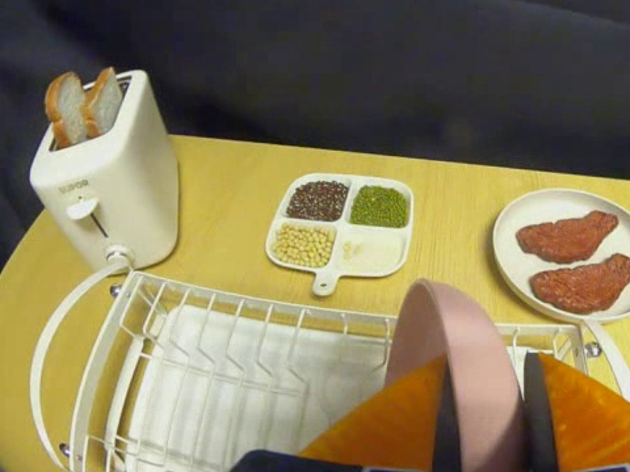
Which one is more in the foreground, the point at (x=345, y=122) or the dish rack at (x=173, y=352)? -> The closer one is the dish rack at (x=173, y=352).
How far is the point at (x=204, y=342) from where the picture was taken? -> The point at (x=204, y=342) sits about 40.2 centimetres away.
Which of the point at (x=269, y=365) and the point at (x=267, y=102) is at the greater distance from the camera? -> The point at (x=267, y=102) is further.
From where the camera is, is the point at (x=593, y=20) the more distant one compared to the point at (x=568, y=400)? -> Yes.
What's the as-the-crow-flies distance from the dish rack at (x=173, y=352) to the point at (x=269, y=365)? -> It's about 10.1 centimetres.
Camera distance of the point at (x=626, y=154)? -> I'd estimate 56.0 centimetres.
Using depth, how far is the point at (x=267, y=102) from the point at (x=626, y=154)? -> Roughly 59.6 centimetres in a straight line.
